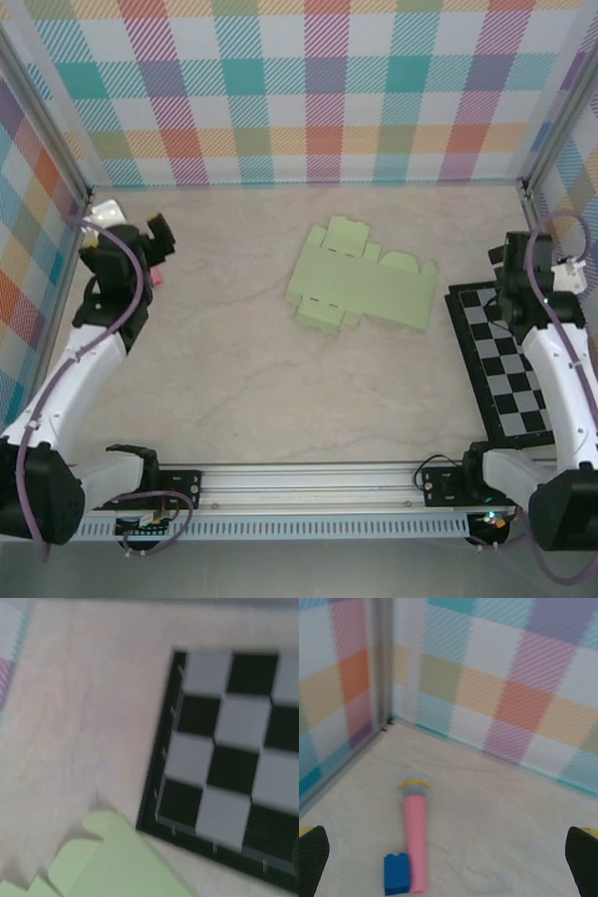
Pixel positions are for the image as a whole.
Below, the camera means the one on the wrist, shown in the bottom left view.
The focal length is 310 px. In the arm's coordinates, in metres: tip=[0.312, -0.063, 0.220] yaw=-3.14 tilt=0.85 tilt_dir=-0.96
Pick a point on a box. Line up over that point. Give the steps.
Box: pixel (121, 874)
Going straight down, the gripper lands at: (267, 818)
Offset right in the picture ≈ -0.170 m
Offset up in the picture ≈ -0.069 m
Picture right, in the arm's axes = (cos(yaw), sin(yaw)) = (cos(-3.14), sin(-3.14)) = (-1.000, -0.002)
Picture up, in the arm's axes = (-sin(yaw), cos(yaw)) = (0.002, -1.000)
Move = offset right · picture right + offset up · picture up = -0.170 · (-1.000, -0.002) + (-0.069) · (0.002, -1.000) = (0.170, 0.069) m
New position = tip + move = (0.312, -0.063) + (0.170, 0.069) = (0.482, 0.006) m
Length of the move = √(0.170² + 0.069²) = 0.183 m
Already lined up (within 0.02 m)? 0.183 ≥ 0.02, so no
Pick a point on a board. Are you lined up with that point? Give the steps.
Board: pixel (285, 742)
Going straight down, the gripper lands at: (267, 818)
Offset right in the picture ≈ 0.018 m
Offset up in the picture ≈ 0.056 m
Picture right, in the arm's axes = (cos(yaw), sin(yaw)) = (cos(-3.14), sin(-3.14)) = (-1.000, -0.002)
Picture up, in the arm's axes = (-sin(yaw), cos(yaw)) = (0.002, -1.000)
Move = offset right · picture right + offset up · picture up = 0.018 · (-1.000, -0.002) + 0.056 · (0.002, -1.000) = (-0.018, -0.056) m
New position = tip + move = (0.312, -0.063) + (-0.018, -0.056) = (0.294, -0.119) m
Length of the move = √((-0.018)² + (-0.056)²) = 0.059 m
Lined up (within 0.02 m)? 0.059 ≥ 0.02, so no
